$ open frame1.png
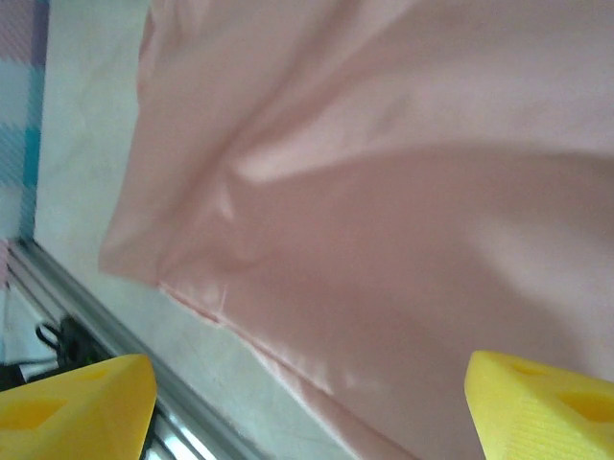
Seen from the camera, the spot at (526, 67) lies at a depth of 167 mm.
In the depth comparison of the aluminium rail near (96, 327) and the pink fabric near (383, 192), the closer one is the pink fabric.
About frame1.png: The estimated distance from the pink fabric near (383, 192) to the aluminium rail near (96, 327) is 379 mm.
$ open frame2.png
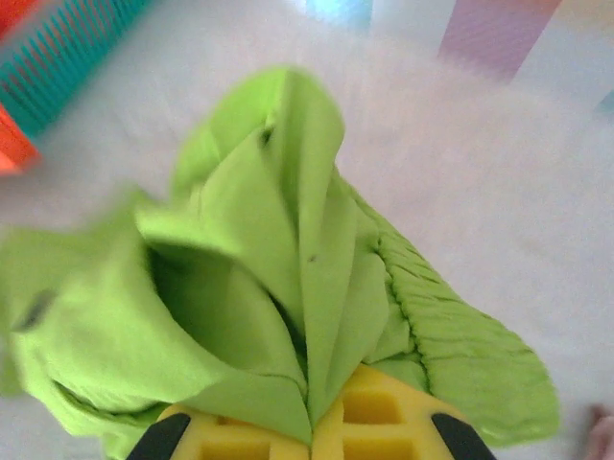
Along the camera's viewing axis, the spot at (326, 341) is 74 mm out.
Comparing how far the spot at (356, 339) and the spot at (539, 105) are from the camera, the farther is the spot at (539, 105).
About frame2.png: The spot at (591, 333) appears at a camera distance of 319 mm.
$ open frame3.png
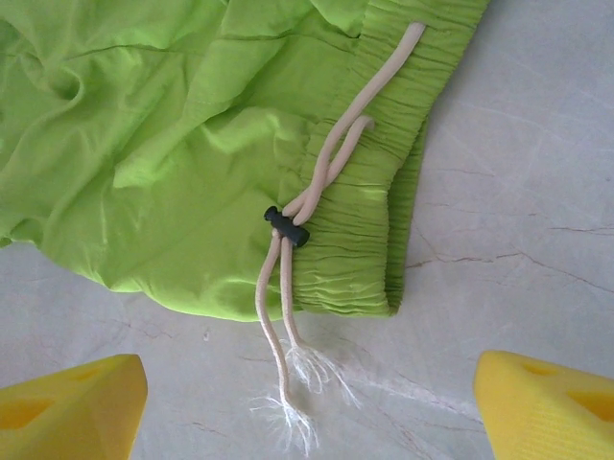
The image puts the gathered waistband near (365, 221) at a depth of 174 mm.
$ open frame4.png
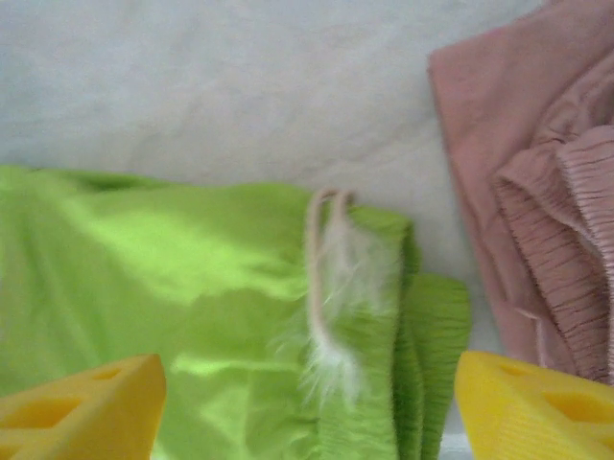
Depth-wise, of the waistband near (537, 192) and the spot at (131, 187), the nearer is the waistband near (537, 192).
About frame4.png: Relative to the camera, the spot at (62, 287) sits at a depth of 368 mm.
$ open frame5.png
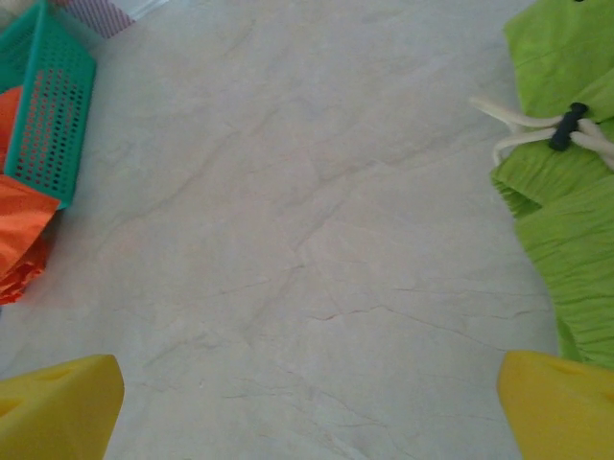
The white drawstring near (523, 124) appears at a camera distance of 205 mm.
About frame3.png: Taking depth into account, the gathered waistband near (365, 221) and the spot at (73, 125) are 234 mm apart.
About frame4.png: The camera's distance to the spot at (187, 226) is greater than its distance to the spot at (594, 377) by 86 mm.
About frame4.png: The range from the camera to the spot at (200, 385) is 283 mm.
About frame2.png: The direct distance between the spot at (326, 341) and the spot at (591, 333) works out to 351 mm.
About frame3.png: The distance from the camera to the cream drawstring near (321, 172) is 170 mm.
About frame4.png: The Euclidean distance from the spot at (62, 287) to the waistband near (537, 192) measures 407 mm.
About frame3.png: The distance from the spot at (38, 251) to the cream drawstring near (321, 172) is 354 mm.
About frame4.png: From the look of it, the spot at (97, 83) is 380 mm from the camera.
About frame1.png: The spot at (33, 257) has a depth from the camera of 534 mm.
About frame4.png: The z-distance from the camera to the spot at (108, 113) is 373 mm.
